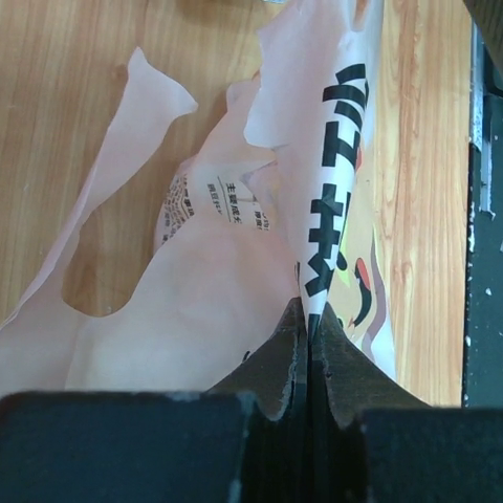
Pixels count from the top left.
### How far apart are the jaw tips and the bag seen at (264, 235) (centimetres)? Answer in JSON.
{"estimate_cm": 4.0}

